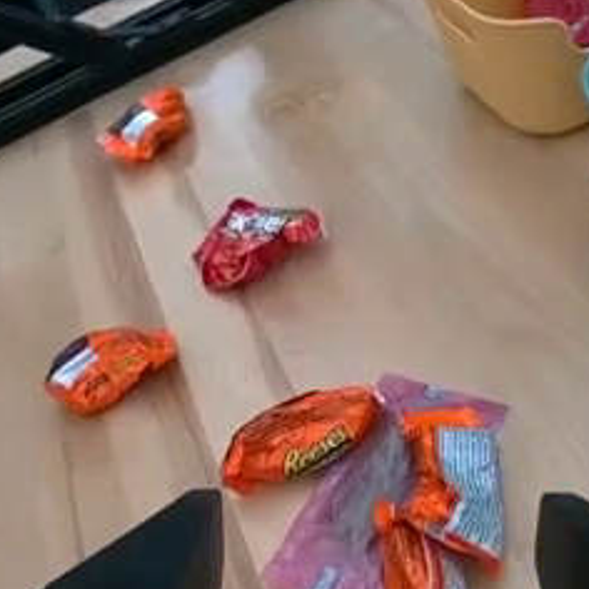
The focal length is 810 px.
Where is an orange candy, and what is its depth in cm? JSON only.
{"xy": [158, 121], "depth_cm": 56.2}
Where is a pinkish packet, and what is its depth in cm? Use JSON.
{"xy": [323, 570], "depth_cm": 32.0}
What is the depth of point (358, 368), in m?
0.39
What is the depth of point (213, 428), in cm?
39.2
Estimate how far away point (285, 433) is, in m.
0.35
